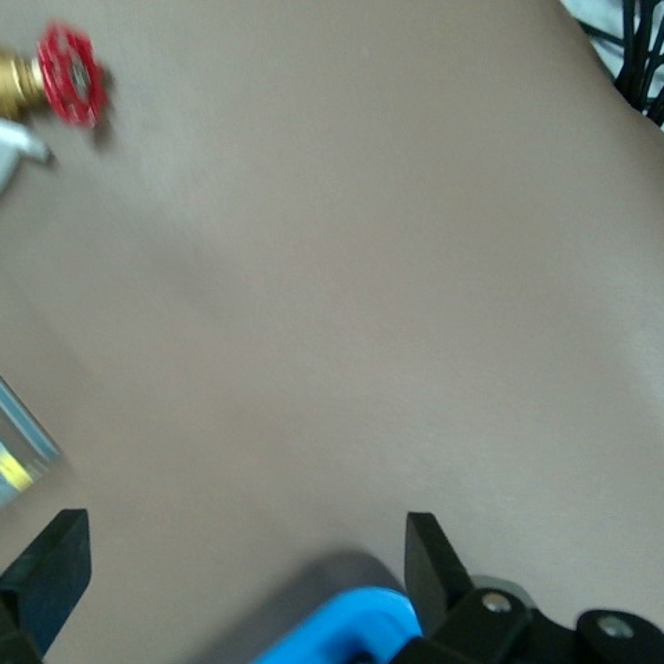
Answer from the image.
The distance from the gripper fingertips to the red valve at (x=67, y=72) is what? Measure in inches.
10.3 inches
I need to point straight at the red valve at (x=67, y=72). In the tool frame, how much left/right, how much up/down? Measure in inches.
left by 4.1 inches / up by 7.6 inches
